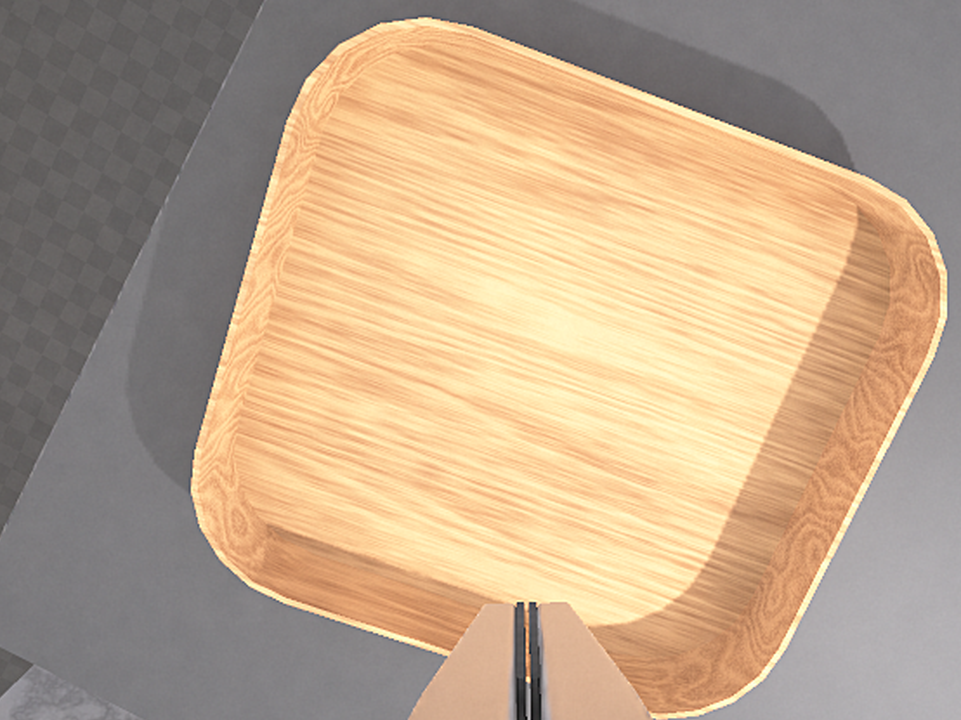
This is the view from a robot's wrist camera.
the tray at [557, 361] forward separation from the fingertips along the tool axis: 0.174 metres
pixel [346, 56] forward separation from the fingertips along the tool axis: 0.142 metres
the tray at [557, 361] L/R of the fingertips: right
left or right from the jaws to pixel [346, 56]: left
